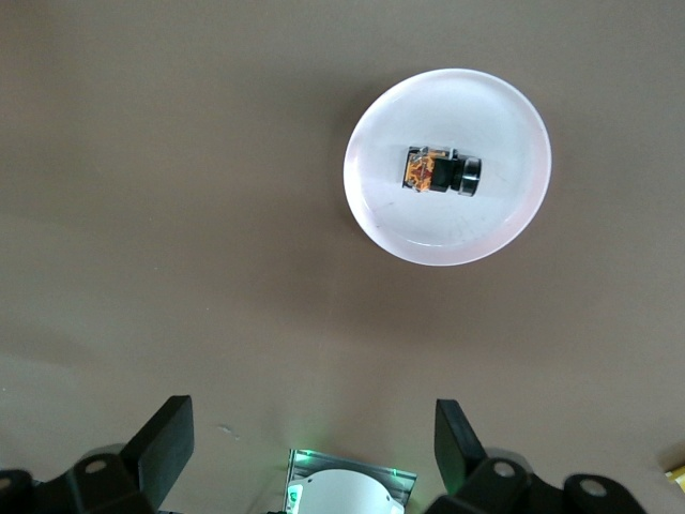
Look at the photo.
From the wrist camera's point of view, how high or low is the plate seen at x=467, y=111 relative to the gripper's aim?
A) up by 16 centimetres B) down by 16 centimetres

A)

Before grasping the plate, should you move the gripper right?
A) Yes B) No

A)

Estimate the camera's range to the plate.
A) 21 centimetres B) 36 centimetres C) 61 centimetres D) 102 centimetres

B)

